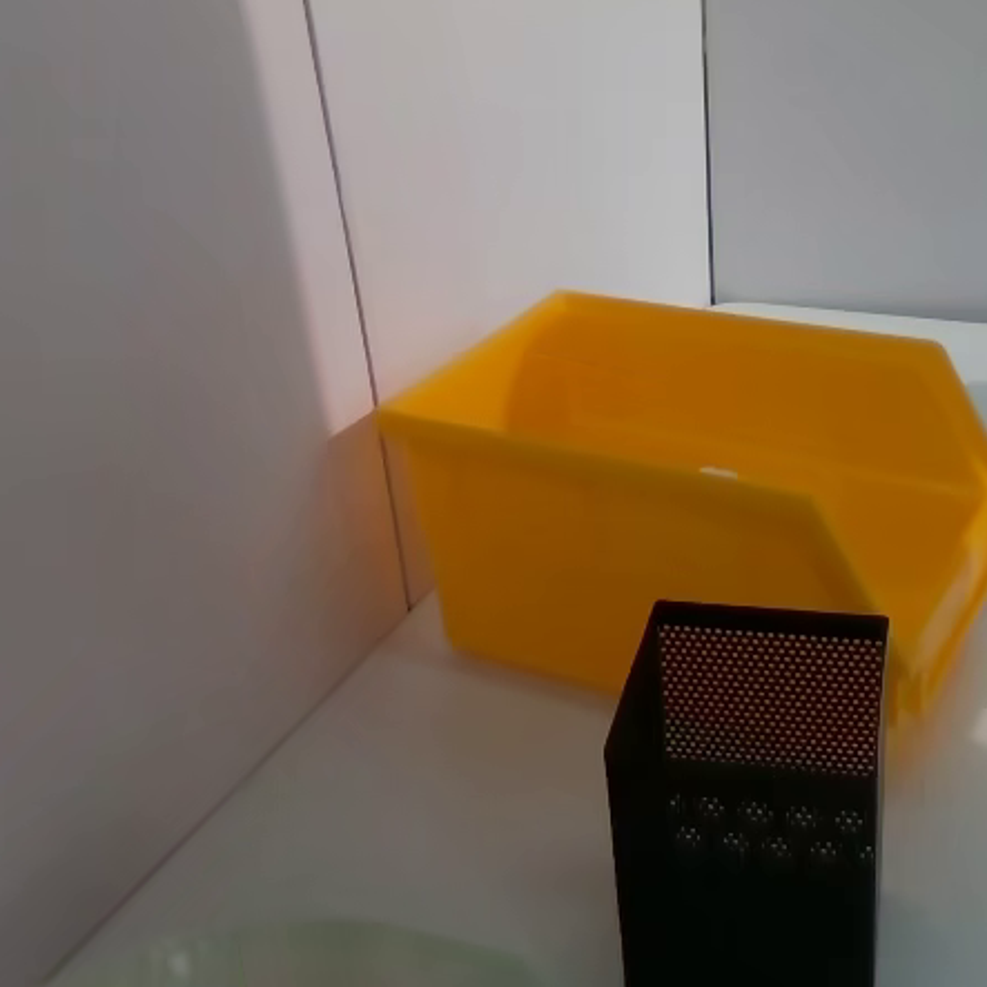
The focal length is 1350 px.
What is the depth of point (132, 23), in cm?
42.2
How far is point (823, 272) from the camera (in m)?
0.906
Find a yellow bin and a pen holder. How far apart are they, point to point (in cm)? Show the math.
Yellow bin: at (618, 457), depth ≈ 47.5 cm
Pen holder: at (747, 727), depth ≈ 42.4 cm
Offset across the image ≈ 9.4 cm
Depth offset = 47.5 − 42.4 = 5.1 cm
Total distance = √(offset across the image² + depth offset²) = √(9.4² + 5.1²) = 10.7 cm
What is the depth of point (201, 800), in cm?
49.8
